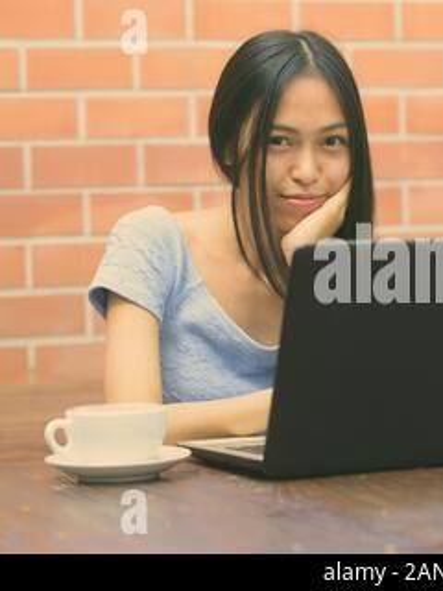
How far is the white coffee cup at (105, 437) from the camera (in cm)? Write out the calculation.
Edge pixels: (43, 436), (165, 432)
True size ≈ 12.8 cm
Apparent size = √((165 - 43)² + (436 - 432)²) = 122 px
Focal length ≈ 2430 px
Depth = focal length × true size / apparent size = 2430 × 12.8 / 122 = 255.0 cm
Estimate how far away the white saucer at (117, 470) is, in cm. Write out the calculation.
Edge pixels: (46, 464), (190, 454)
True size ≈ 15.1 cm
Apparent size = √((190 - 46)² + (464 - 454)²) = 144 px
Depth = focal length × true size / apparent size = 2430 × 15.1 / 144 = 254.8 cm
